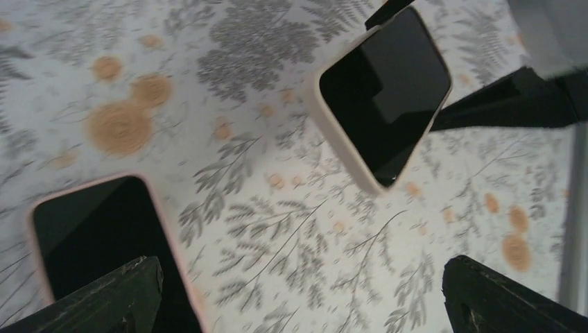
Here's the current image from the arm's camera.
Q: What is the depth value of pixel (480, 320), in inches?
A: 3.1 in.
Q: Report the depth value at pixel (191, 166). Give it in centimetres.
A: 24.0 cm.
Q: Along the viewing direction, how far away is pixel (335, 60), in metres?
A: 0.160 m.
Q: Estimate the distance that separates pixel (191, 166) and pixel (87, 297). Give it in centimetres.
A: 18.0 cm.
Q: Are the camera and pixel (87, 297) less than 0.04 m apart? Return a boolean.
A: False
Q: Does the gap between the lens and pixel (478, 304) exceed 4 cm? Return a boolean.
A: True
